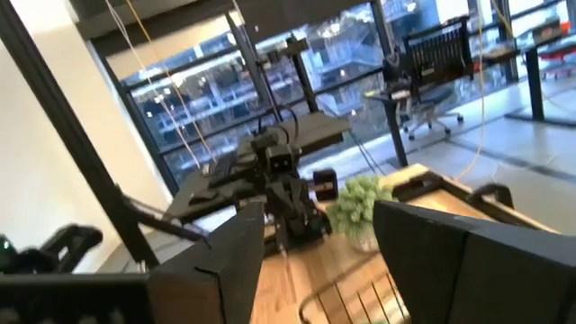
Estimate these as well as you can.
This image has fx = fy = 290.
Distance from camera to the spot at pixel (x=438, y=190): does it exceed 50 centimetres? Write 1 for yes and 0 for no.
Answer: 1
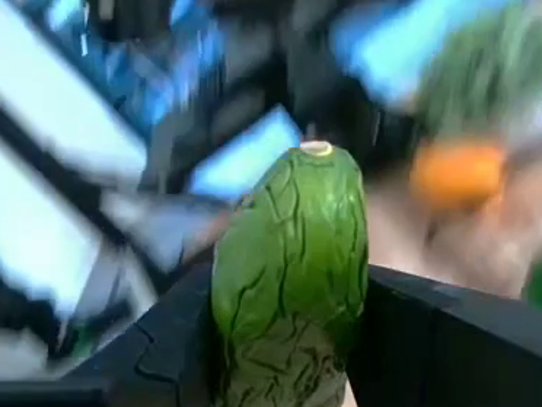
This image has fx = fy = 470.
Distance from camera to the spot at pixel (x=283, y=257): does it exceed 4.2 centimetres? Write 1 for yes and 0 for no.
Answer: 1
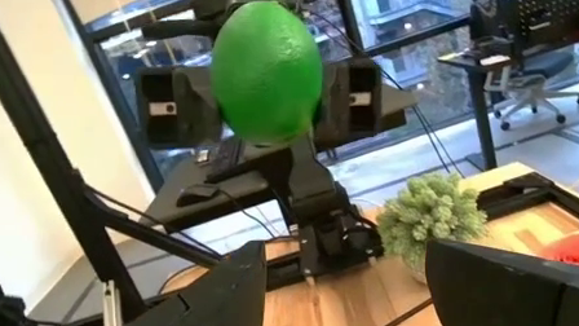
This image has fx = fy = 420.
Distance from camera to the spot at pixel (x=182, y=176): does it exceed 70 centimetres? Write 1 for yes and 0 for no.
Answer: 1
